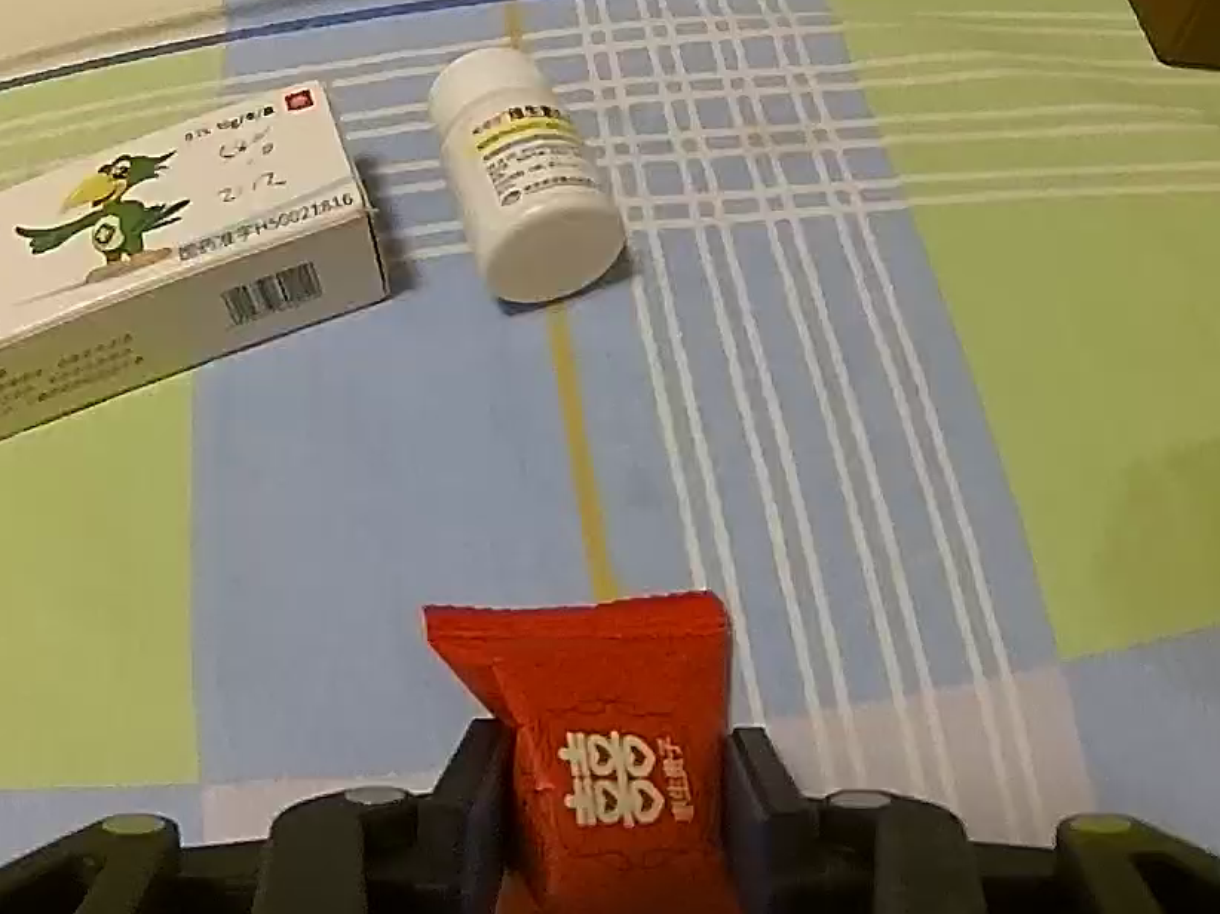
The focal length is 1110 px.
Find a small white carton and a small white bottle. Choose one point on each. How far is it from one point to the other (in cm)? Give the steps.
Small white carton: at (195, 241), depth ≈ 18.2 cm
Small white bottle: at (542, 227), depth ≈ 18.9 cm
Gap in the image plane ≈ 6.1 cm
Depth gap = 18.9 − 18.2 = 0.7 cm
Straight-line distance = √(gap in the image plane² + depth gap²) = √(6.1² + 0.7²) = 6.1 cm
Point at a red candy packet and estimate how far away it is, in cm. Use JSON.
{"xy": [607, 696], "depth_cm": 14.8}
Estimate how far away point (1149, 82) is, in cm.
24.1
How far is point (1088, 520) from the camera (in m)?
0.191
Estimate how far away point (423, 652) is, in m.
0.179
